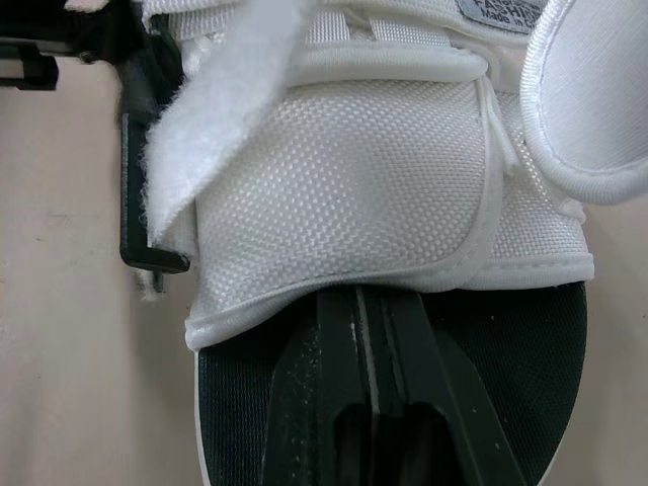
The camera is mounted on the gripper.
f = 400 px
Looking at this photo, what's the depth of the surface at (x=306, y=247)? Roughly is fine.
3in or so.
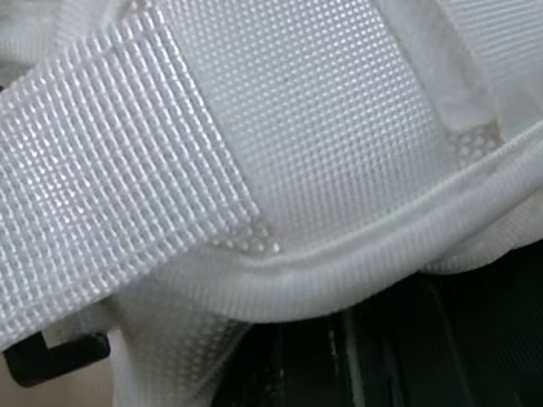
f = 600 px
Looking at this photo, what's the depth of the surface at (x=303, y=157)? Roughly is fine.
2in or so.
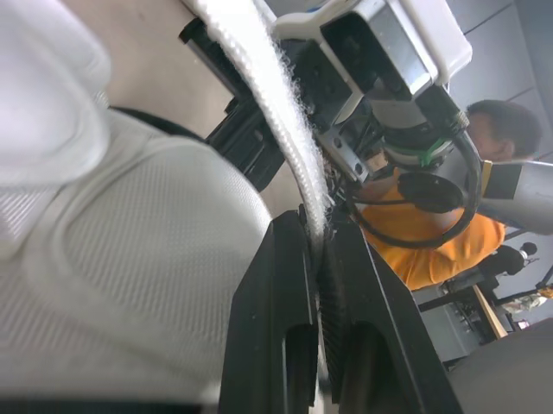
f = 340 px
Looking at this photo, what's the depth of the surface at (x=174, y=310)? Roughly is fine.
3in or so.
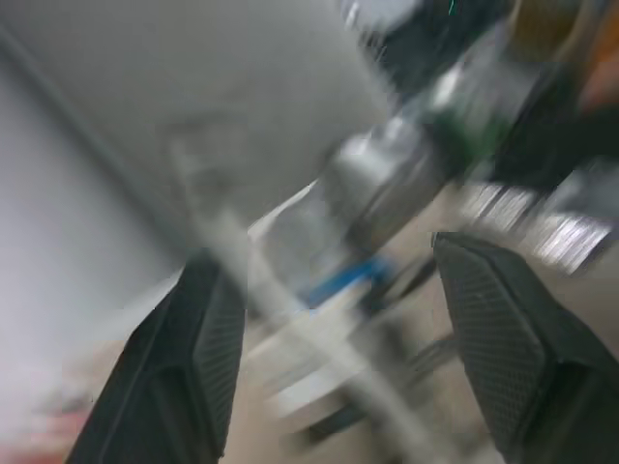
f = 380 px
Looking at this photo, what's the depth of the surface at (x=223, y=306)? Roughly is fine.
3in or so.
